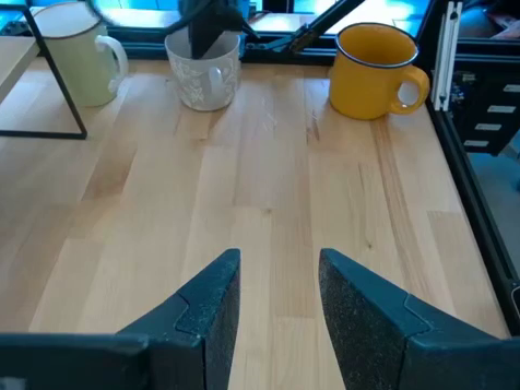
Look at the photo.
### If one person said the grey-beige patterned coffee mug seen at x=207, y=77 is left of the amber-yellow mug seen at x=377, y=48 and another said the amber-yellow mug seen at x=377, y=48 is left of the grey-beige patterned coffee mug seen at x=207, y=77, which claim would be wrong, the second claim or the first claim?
the second claim

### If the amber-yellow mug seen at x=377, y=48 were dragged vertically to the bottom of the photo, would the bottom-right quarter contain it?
yes

